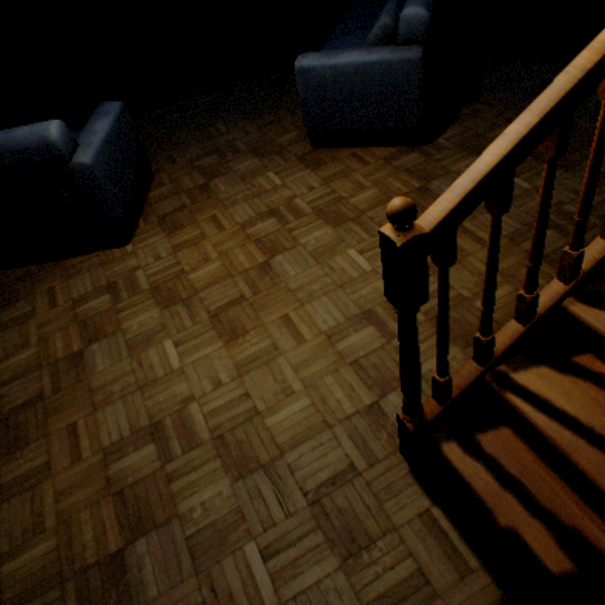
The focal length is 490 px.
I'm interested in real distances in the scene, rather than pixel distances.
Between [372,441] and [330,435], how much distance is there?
0.19 metres

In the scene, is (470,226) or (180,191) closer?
(470,226)

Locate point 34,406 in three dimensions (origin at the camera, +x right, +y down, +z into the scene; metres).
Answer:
(-1.47, 0.56, 2.70)

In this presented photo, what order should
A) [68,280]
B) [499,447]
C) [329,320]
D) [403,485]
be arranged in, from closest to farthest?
[499,447], [403,485], [329,320], [68,280]

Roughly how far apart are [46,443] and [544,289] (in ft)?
7.94

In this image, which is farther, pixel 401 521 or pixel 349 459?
pixel 349 459

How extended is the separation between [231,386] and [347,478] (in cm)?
76

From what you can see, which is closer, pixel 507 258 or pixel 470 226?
pixel 507 258

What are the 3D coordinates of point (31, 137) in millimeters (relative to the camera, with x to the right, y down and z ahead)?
(-1681, -1026, 2885)

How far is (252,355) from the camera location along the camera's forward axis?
8.79 feet

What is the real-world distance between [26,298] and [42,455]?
1347 millimetres

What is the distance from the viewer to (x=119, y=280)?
3329mm

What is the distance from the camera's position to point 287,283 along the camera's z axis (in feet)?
9.90

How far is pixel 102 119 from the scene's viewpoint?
135 inches

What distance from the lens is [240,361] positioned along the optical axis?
267 cm

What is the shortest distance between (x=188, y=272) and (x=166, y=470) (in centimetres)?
136

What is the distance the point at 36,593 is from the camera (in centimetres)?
204

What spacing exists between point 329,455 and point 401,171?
7.40 feet

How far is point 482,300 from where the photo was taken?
5.54 ft

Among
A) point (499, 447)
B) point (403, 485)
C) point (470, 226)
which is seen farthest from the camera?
point (470, 226)

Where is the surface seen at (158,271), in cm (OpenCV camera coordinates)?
(-99, -23, 332)

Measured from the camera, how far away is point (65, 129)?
2965 millimetres

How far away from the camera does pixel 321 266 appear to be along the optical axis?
3068mm
